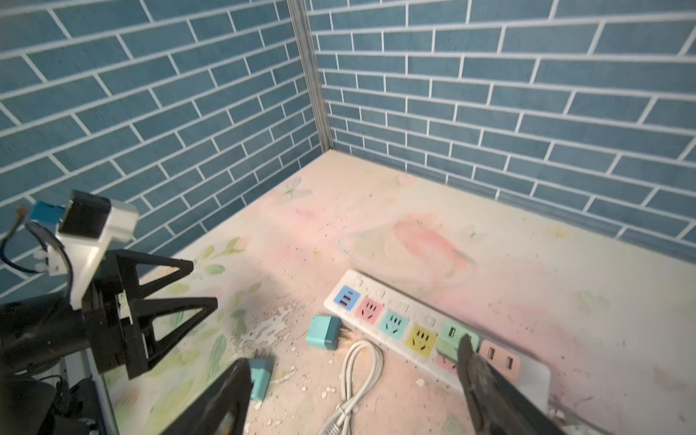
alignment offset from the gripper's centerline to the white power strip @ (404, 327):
right 7.7 cm / down 19.9 cm
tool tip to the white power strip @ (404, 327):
29.2 cm
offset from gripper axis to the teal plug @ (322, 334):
left 4.6 cm / down 21.7 cm
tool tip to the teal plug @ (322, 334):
30.0 cm
